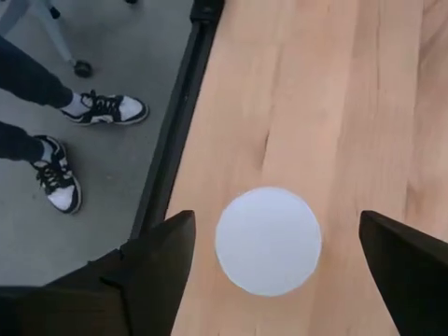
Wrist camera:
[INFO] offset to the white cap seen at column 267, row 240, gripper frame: 0.4 cm to the left, then 1.7 cm down, then 1.3 cm forward.
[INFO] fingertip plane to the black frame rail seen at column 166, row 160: 10.1 cm.
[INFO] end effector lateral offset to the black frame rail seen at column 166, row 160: 6.9 cm to the left.
